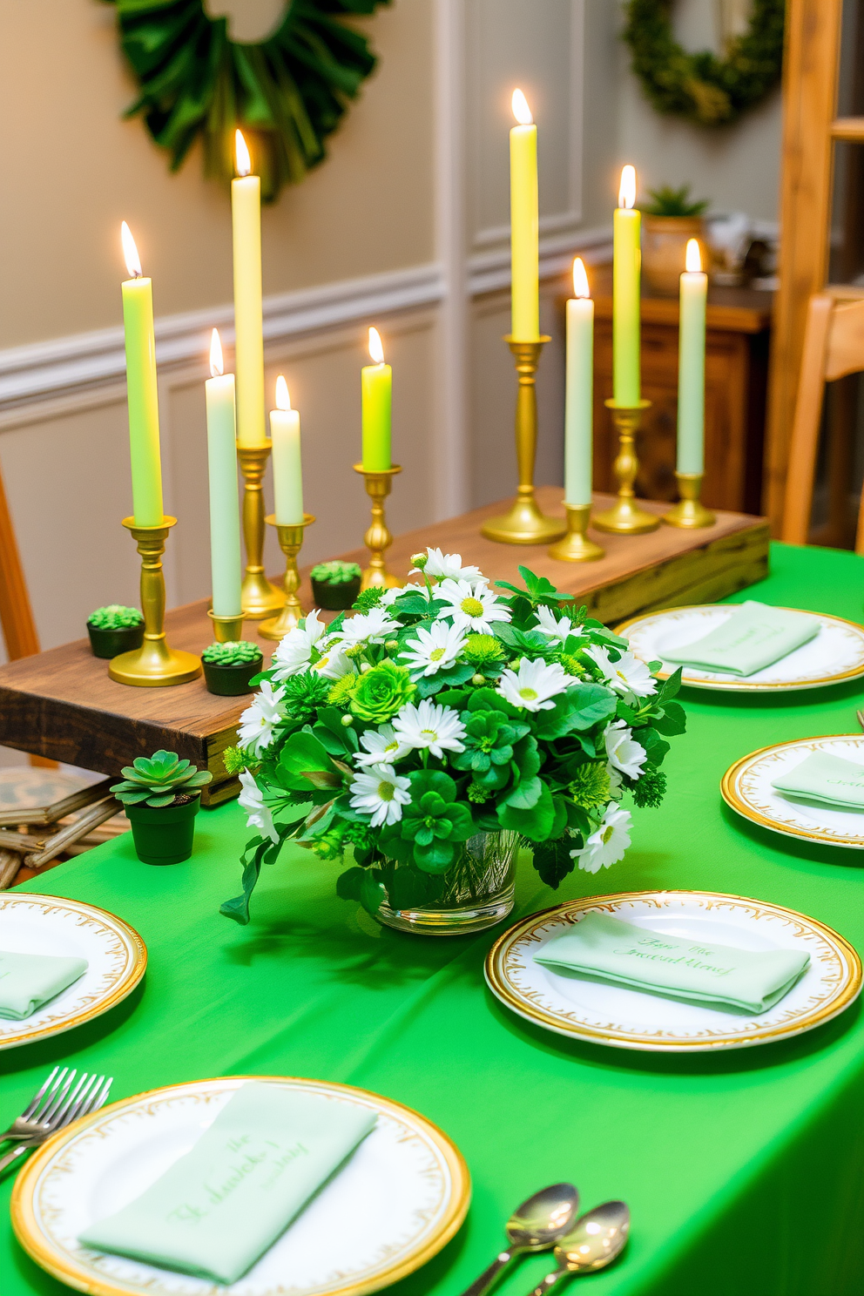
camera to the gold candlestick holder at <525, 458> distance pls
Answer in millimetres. Around 2447 mm
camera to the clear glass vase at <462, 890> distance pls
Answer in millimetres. Around 1635 mm
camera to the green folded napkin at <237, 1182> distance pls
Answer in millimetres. Around 1350 mm
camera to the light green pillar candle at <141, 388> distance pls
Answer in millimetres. Around 1887 mm
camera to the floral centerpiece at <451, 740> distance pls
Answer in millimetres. Around 1530 mm
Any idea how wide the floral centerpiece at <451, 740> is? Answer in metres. Around 0.314 m
